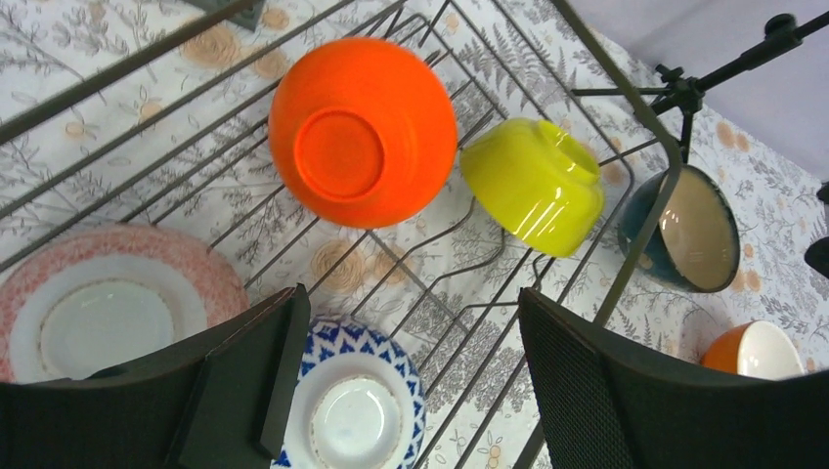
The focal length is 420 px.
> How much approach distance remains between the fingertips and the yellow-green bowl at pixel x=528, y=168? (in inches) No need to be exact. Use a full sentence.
The yellow-green bowl at pixel x=528, y=168 lies ahead of the gripper tips, along the gripper axis, by 5 inches.
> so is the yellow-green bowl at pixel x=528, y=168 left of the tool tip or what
no
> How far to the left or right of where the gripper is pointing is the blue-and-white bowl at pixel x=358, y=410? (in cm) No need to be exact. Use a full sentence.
Relative to the jaws, the side-to-side position of the blue-and-white bowl at pixel x=358, y=410 is 3 centimetres to the left.
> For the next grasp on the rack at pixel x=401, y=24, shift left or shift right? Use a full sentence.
To reach the rack at pixel x=401, y=24, the hand has to go left.
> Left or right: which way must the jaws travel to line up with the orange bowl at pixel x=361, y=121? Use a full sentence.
To bring the tool in line with the orange bowl at pixel x=361, y=121, nudge it left.
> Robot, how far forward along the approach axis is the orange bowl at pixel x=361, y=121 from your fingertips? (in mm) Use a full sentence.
Along where the gripper points, the separation between its tips and the orange bowl at pixel x=361, y=121 is 91 millimetres.
